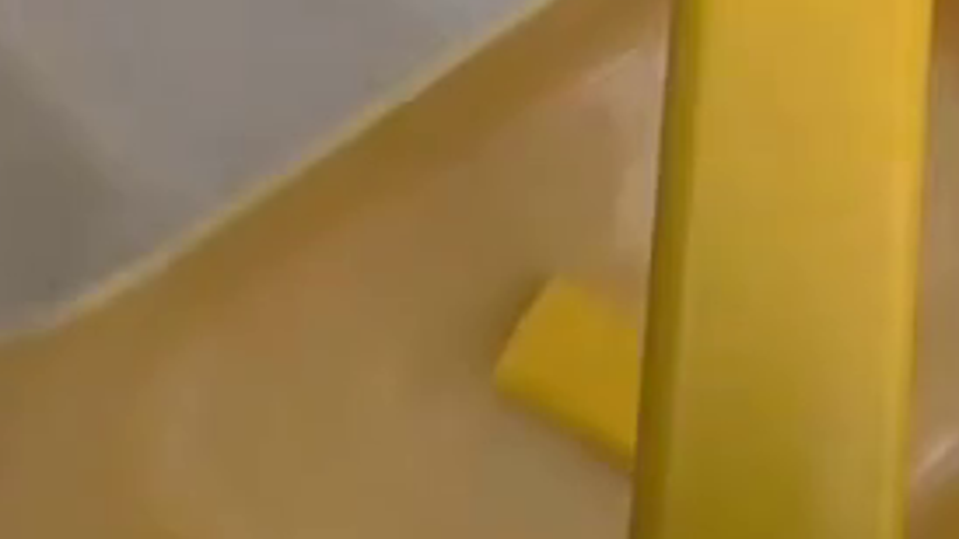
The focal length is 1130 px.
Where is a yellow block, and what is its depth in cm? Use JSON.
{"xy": [782, 306], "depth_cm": 9.0}
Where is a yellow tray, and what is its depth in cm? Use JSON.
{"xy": [229, 502], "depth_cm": 21.7}
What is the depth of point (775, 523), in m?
0.089
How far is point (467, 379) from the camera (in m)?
0.220
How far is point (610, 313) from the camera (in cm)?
20.9
